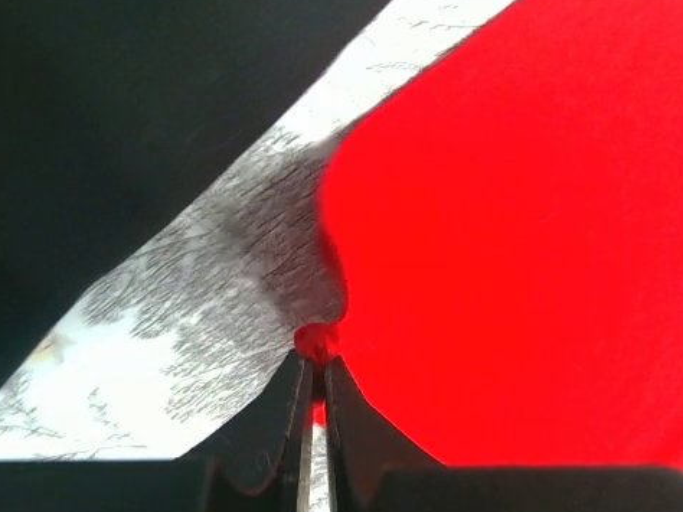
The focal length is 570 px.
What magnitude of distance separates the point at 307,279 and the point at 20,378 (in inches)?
3.64

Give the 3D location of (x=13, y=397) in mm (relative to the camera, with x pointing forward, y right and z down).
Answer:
(160, -97, 42)

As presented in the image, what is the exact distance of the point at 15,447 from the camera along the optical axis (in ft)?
0.547

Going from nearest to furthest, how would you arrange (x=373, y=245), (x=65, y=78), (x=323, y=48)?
(x=65, y=78)
(x=323, y=48)
(x=373, y=245)

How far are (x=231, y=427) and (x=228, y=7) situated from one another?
93mm

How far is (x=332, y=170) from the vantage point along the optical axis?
0.172 m

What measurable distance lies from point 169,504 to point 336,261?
0.484 feet

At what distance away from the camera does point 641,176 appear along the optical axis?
224 millimetres

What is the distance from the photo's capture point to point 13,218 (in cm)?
12.5

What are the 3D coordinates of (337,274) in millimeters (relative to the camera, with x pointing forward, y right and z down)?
(181, -1, 6)

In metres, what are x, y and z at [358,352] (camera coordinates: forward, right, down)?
(0.189, 0.005, 0.033)

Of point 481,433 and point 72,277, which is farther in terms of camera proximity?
point 481,433

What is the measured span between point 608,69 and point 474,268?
82 mm

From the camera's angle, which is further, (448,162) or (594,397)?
(594,397)

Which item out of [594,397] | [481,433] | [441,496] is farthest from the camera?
[594,397]

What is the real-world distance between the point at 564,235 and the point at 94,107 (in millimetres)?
164

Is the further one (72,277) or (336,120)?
(336,120)

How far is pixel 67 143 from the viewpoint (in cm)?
12.5

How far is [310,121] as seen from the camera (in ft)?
0.546

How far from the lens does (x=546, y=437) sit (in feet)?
0.952

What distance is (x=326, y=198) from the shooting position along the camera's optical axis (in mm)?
172

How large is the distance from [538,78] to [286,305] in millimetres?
108

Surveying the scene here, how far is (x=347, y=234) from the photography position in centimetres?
17.1
